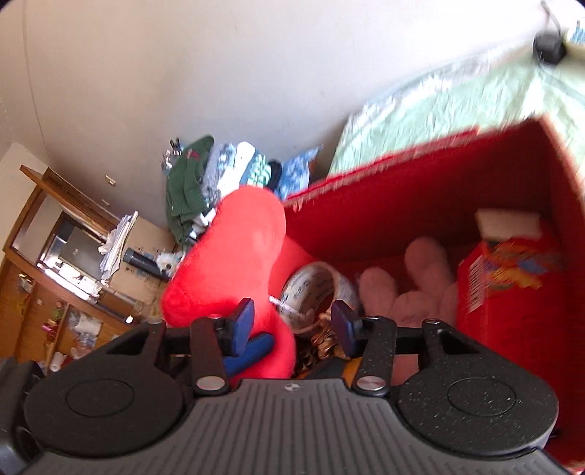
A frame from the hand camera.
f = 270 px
- How far from the camera would you say the pink plush at (434, 279) is?
- 20.1 centimeters
- In this photo, does the red plush cushion at (234, 263) lie less than 40 centimeters from the point the shot was taken from? Yes or no?
- Yes
- How far back from the lens is the pale green sheet at (457, 106)?
- 32.1 centimeters
- I'd like the distance from the camera to the red box at (402, 205).
- 20.4 centimeters
- For the tape roll at (314, 292) and the red carton at (508, 281), which is farther from the camera?
- The tape roll
- Okay, how far behind the spot at pixel (173, 301) does the spot at pixel (105, 186) sit?
- 129.1 centimeters
